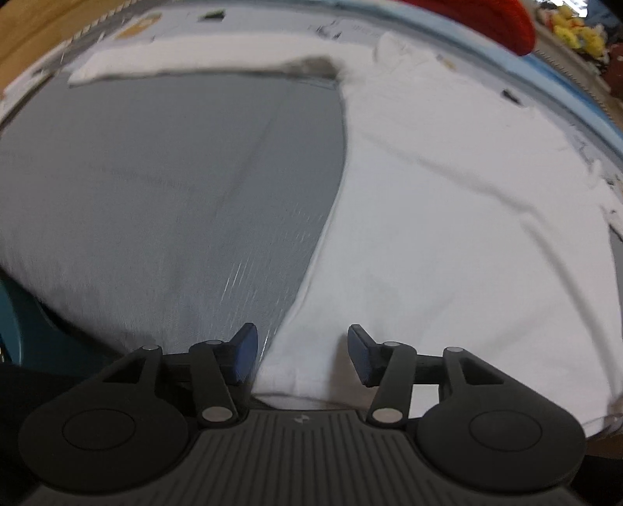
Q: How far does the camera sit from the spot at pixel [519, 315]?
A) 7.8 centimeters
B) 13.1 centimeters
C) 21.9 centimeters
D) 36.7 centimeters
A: C
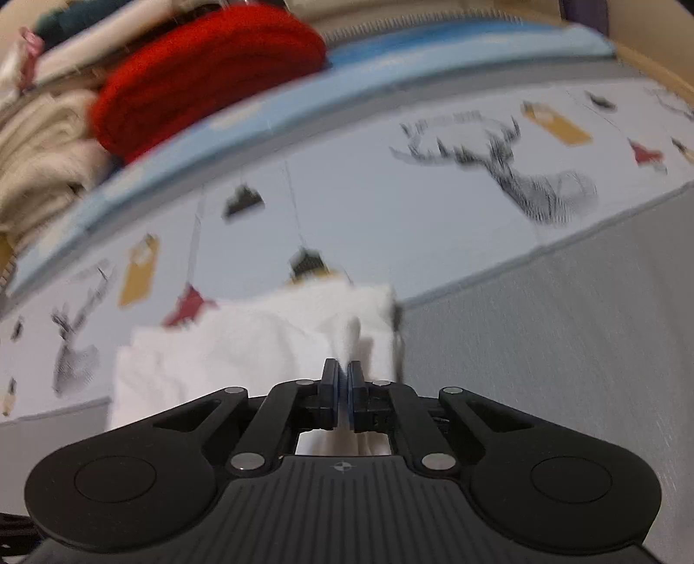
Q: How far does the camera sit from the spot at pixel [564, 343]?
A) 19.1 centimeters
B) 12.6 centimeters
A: A
